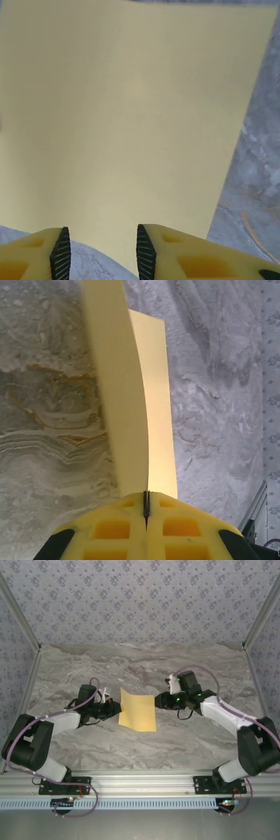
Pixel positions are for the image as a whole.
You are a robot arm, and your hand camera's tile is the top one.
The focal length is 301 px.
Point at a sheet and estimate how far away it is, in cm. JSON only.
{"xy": [122, 111], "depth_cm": 22.7}
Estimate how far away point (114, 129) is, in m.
0.231
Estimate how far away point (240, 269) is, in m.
0.063
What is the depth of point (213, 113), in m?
0.184
